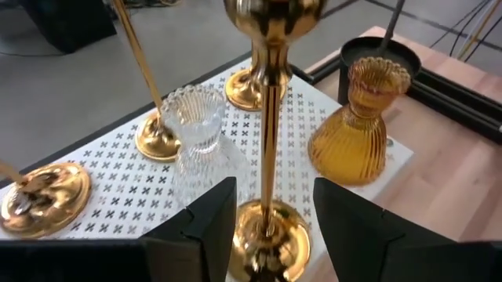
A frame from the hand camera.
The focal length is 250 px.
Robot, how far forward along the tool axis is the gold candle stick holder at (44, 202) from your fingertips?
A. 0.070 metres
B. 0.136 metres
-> A
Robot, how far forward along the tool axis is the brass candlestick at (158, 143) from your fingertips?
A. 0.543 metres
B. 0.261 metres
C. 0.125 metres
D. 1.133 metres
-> C
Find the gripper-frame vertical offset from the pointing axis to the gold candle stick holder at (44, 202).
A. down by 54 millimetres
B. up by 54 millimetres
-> A
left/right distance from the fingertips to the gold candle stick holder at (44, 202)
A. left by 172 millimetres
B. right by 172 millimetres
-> A
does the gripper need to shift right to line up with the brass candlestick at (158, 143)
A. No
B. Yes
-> A
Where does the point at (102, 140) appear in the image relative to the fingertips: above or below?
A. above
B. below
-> A
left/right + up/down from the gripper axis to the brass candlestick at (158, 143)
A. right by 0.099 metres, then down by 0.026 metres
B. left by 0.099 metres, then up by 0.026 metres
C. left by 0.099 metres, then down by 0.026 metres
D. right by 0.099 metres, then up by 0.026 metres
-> C
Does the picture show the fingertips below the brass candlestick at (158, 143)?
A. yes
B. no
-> A
